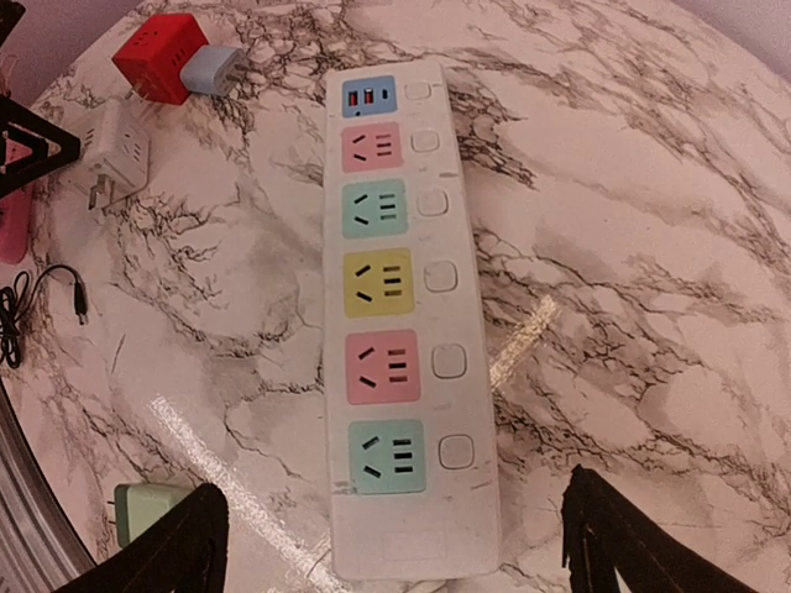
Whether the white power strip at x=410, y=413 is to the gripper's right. yes
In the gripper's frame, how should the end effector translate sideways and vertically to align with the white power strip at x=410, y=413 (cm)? right by 1.1 cm / down by 4.3 cm
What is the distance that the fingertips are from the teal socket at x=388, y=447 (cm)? 9.2 cm
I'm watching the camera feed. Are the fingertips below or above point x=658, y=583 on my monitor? above
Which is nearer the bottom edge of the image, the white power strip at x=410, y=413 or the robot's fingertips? the robot's fingertips
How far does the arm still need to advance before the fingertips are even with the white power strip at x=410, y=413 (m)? 0.084 m
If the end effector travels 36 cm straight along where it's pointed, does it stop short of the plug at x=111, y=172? no
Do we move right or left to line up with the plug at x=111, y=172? left
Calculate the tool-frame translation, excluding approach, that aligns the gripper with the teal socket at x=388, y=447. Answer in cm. right by 0.1 cm / down by 5.5 cm
